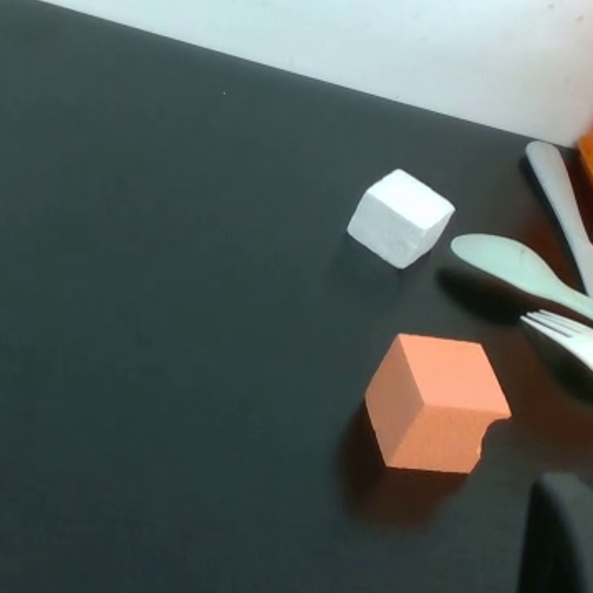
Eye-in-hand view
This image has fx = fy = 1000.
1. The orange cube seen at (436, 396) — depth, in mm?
361 mm.
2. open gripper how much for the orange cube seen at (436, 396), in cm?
5.8 cm.
